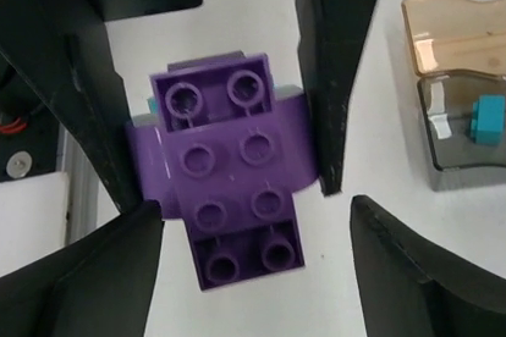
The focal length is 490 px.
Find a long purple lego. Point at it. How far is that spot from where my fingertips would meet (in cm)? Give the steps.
Where the fingertips would meet: at (255, 209), depth ~ 14.9 cm
Long purple lego: at (225, 154), depth ~ 13.3 cm
Ahead = object depth - fingertip depth = 13.3 - 14.9 = -1.6 cm
Right of the fingertips ~ -0.8 cm
Down from the fingertips ~ -1.7 cm
Distance = sqrt(ahead**2 + right**2 + down**2) = sqrt((-1.6)**2 + (-0.8)**2 + (-1.7)**2) = 2.5 cm
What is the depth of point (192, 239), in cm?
13.6
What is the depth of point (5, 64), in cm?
44.5
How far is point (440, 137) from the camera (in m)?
0.425
